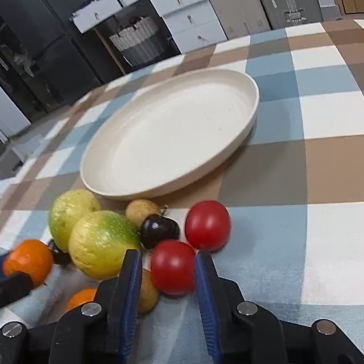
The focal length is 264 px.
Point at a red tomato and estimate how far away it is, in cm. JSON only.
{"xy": [173, 271], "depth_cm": 13.9}
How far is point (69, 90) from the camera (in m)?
2.17
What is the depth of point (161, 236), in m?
0.17
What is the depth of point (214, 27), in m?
1.54
